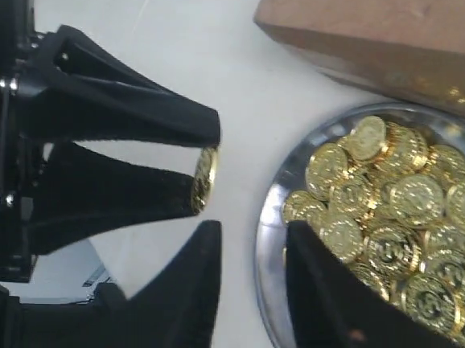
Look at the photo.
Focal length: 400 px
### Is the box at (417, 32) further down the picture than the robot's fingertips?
No.

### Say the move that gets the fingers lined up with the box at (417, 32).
Approximately 0.078m to the right and 0.054m up.

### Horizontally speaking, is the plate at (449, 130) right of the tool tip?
Yes

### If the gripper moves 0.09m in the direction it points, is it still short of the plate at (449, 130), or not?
Yes

